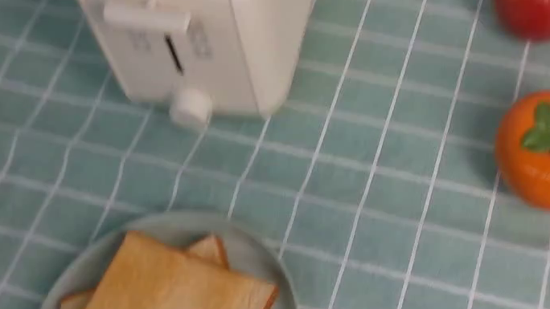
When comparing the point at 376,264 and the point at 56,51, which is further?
the point at 56,51

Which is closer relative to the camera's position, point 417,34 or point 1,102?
point 417,34

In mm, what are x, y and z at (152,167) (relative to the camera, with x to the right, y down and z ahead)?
(-93, 10, 578)

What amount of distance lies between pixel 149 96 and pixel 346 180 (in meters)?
0.16

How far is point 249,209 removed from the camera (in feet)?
1.77

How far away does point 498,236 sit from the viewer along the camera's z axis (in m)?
0.49

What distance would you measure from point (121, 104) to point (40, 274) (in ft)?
0.47

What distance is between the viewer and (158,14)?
0.46 m

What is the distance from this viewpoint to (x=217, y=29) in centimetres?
46.1

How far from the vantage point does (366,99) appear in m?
0.55

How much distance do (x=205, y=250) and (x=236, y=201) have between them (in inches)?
1.98

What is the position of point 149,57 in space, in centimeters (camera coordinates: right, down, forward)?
(-8.3, -6.5, 50.2)

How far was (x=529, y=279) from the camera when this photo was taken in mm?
477

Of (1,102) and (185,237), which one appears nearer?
(185,237)

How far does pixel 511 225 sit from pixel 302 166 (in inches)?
6.21

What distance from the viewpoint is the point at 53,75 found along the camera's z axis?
2.083 ft

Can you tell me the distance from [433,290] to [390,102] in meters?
0.15

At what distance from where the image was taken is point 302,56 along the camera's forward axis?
0.58m

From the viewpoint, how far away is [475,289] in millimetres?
483

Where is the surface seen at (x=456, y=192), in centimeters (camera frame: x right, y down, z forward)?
(12.9, 2.7, 51.0)
